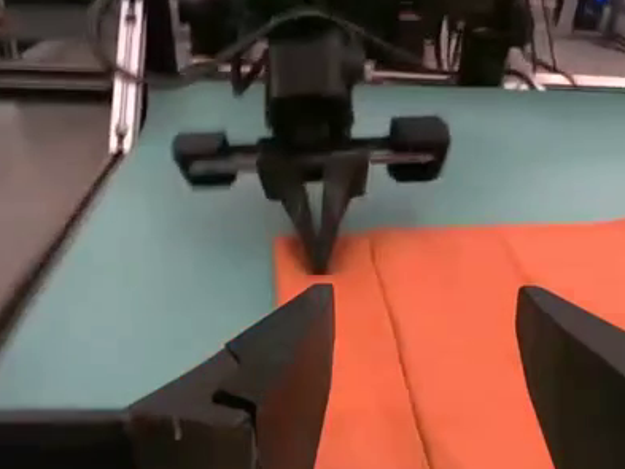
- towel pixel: column 579, row 282
